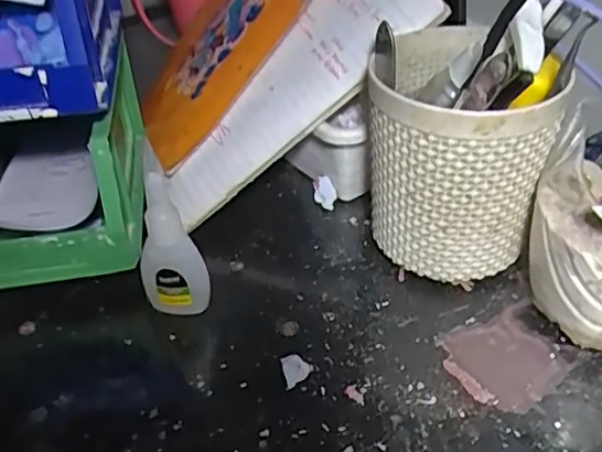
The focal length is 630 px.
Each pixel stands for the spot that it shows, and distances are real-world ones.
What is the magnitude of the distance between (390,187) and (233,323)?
0.110 m

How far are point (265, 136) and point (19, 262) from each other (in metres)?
0.149

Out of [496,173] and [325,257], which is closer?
[496,173]

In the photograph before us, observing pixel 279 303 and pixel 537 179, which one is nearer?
pixel 537 179

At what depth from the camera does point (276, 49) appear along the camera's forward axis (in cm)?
38.1

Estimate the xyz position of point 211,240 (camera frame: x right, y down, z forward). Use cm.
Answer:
(-5.5, 0.9, 38.5)

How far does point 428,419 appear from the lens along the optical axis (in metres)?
0.286

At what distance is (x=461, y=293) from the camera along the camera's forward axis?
346 millimetres

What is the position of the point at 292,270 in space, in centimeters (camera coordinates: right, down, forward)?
(-0.5, 2.6, 36.6)

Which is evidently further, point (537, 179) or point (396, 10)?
point (396, 10)

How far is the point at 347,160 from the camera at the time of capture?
383 mm

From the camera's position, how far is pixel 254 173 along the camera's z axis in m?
0.373

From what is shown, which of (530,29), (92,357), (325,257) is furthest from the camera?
(325,257)

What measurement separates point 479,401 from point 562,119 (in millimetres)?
140

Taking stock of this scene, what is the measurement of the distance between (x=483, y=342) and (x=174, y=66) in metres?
0.294

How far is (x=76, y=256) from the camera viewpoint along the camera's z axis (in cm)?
33.6

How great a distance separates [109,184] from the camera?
0.332 m

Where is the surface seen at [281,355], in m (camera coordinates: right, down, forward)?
(-0.010, 0.064, 0.312)

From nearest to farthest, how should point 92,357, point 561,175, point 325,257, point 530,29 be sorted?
point 530,29
point 561,175
point 92,357
point 325,257

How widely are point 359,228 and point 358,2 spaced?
5.25 inches

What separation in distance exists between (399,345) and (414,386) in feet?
0.085

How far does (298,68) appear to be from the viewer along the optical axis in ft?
1.201

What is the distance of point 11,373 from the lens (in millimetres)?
320
